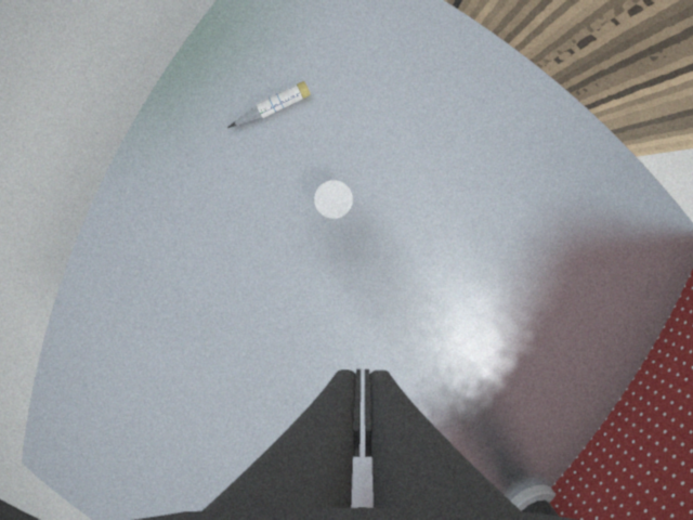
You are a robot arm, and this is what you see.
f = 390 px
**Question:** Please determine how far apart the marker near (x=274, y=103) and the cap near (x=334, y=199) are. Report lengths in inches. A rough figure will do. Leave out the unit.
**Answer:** 5

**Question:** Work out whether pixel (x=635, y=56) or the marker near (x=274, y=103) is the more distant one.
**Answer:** pixel (x=635, y=56)

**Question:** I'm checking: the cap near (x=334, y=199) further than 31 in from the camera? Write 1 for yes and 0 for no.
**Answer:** 0

